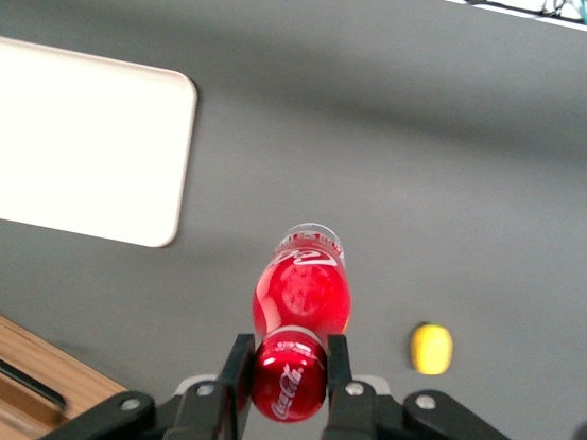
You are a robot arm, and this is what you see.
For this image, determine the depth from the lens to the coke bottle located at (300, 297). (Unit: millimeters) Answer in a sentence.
It's 186 millimetres away.
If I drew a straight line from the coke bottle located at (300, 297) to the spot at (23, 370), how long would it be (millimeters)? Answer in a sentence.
That's roughly 592 millimetres.
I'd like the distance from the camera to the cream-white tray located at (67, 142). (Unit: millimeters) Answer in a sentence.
It's about 632 millimetres away.
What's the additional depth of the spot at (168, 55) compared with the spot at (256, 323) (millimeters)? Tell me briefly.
421 millimetres.
